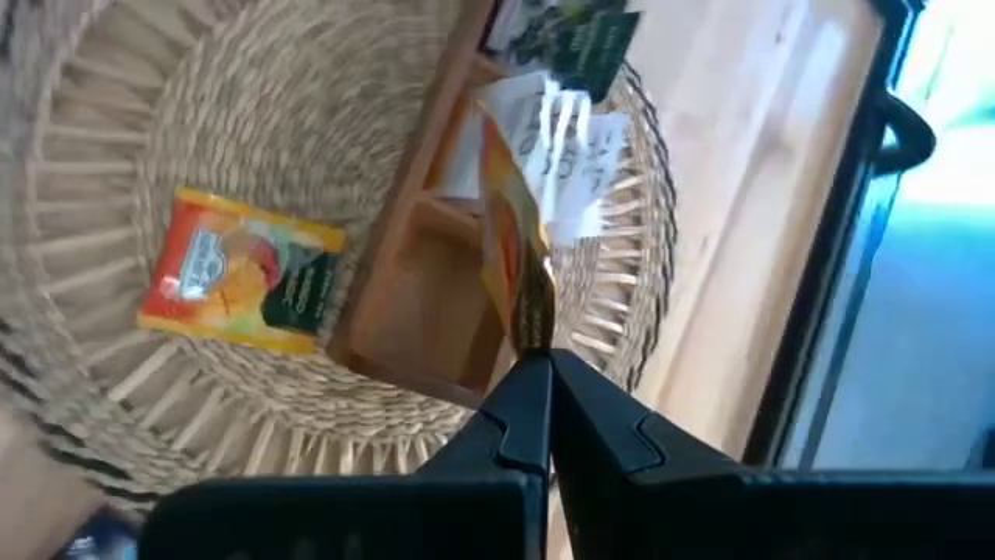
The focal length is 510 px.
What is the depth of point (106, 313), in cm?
21.3
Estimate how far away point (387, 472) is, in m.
0.258
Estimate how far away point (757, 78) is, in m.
0.401
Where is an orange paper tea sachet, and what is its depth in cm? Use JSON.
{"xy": [243, 277], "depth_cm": 23.0}
